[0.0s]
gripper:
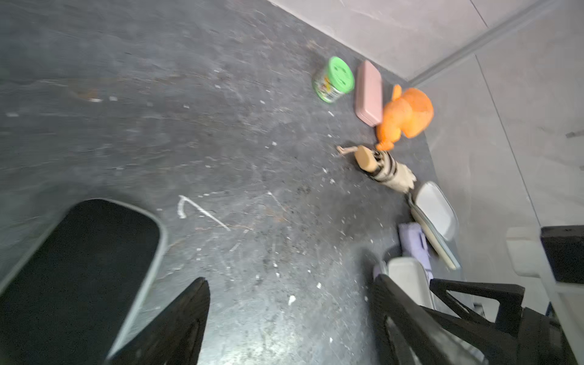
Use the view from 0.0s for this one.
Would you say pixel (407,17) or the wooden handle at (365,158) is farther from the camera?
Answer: pixel (407,17)
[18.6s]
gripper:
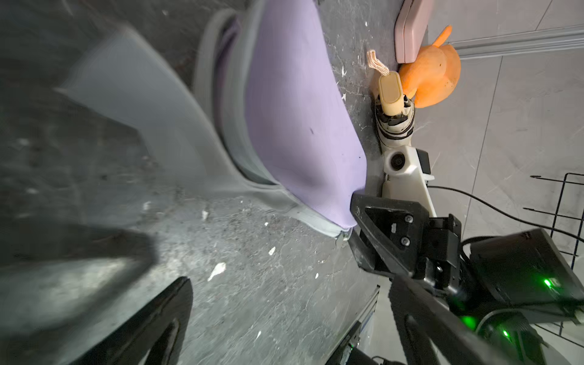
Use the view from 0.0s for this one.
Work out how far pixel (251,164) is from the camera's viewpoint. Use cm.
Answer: 30.1
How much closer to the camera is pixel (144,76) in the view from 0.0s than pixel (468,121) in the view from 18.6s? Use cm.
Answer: 35.8
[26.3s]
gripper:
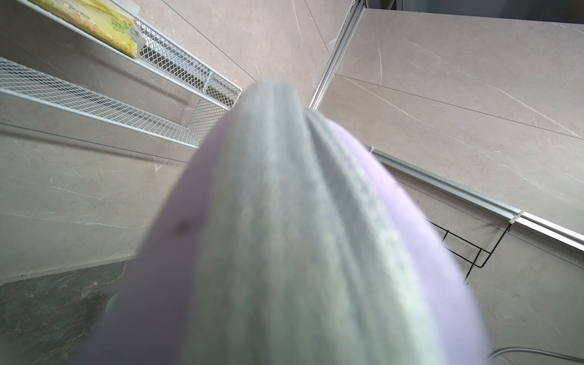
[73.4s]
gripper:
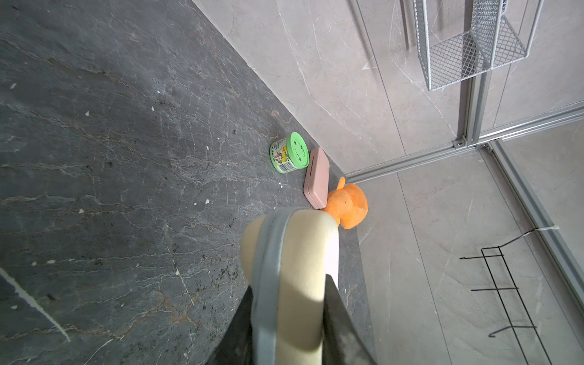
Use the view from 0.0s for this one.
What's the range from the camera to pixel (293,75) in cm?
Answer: 40.1
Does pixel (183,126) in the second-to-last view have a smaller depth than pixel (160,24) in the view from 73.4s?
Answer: no
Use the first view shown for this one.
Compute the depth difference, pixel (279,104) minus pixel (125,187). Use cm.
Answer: 15.0
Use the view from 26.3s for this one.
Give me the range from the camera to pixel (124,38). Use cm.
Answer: 22.7
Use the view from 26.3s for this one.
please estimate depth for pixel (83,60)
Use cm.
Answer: 30.5
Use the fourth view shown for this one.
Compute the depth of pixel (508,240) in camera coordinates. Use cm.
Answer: 56.6
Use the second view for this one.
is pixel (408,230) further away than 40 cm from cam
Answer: no
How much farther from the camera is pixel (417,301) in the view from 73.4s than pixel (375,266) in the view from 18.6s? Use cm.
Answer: 42.8
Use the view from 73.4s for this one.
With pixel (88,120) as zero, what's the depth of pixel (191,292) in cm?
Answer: 3.3
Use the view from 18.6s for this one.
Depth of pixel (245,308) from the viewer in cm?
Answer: 15.8
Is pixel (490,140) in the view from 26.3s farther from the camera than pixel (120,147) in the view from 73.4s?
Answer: yes
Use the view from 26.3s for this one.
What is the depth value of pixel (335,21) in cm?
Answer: 73.1
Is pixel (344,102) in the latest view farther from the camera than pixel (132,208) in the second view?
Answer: yes
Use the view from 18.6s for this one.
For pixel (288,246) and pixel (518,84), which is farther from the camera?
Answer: pixel (518,84)
